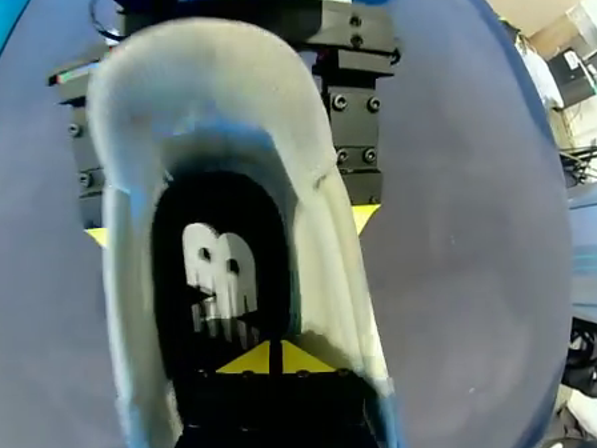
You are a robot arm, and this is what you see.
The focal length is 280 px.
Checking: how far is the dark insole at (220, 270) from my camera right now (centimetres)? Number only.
10.8
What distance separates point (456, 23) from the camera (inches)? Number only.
8.8
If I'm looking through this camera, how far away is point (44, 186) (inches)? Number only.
5.0
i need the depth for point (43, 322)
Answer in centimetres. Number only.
11.7
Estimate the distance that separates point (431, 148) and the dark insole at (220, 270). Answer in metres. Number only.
0.166
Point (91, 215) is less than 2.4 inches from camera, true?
No.
